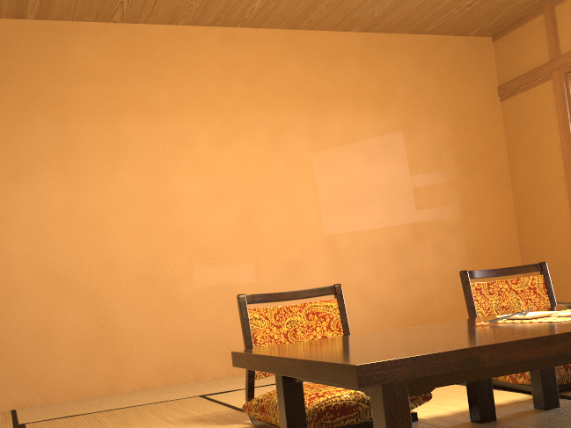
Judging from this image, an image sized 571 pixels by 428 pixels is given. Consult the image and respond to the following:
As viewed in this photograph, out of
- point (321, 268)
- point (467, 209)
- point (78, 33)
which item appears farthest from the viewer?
point (467, 209)

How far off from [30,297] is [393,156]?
2831mm

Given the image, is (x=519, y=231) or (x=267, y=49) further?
(x=519, y=231)

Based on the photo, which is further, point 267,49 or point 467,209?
point 467,209

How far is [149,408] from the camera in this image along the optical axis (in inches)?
166

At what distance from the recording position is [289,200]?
5729 millimetres

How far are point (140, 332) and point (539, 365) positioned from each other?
12.0 ft

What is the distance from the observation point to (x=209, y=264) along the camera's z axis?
17.9ft

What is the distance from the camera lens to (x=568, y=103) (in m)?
5.71

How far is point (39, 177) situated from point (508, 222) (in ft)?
12.0

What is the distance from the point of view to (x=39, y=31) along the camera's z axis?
5297 mm

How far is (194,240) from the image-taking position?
215 inches

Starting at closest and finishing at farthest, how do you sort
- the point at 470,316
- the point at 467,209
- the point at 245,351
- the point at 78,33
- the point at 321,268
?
the point at 245,351 < the point at 470,316 < the point at 78,33 < the point at 321,268 < the point at 467,209

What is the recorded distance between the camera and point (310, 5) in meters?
5.46

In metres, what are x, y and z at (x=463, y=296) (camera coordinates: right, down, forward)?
(1.41, 0.66, 6.12)

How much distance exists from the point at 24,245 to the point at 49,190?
15.4 inches

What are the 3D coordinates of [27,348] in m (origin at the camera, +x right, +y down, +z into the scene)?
(-1.61, 0.85, 5.01)

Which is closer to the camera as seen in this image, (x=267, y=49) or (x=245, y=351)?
(x=245, y=351)

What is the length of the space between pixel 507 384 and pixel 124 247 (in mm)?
2854

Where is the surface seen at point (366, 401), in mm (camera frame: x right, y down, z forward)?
(292, 676, 2788)

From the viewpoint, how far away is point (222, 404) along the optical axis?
401 centimetres

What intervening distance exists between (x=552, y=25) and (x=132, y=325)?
12.4 feet

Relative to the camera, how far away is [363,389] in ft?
6.40
